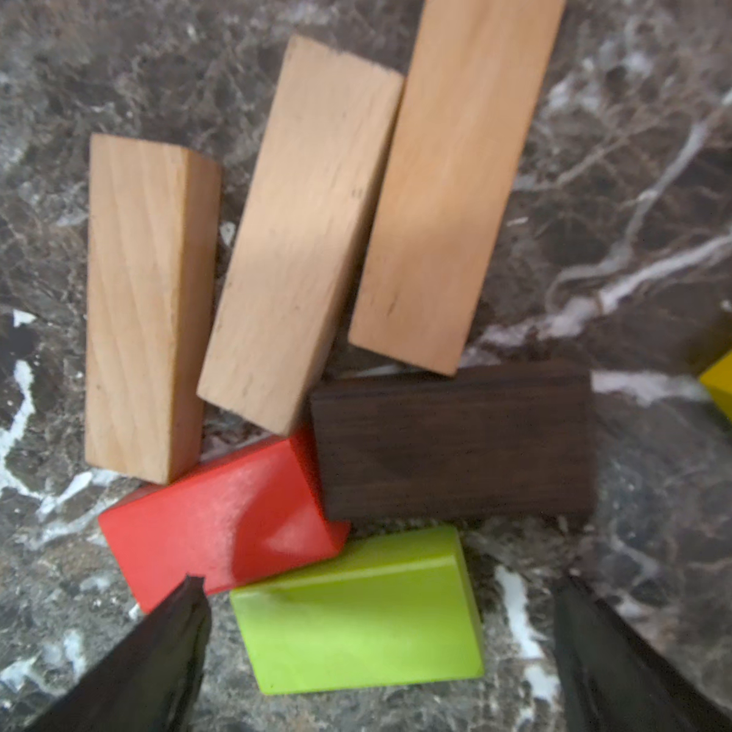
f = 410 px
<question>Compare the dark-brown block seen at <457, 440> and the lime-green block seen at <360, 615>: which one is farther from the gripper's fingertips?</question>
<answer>the dark-brown block</answer>
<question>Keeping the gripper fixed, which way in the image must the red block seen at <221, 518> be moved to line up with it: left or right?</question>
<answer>right</answer>
